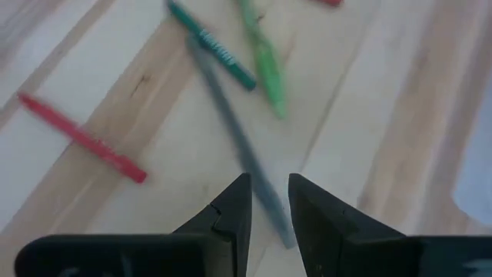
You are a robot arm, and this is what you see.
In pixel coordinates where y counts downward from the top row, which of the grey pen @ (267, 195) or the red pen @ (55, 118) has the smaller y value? The red pen
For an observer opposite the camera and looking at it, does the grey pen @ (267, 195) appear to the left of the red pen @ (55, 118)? Yes
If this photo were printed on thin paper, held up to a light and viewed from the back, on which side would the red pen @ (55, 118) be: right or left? Right
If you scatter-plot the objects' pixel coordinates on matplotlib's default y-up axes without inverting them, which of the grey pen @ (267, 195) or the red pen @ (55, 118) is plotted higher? The grey pen
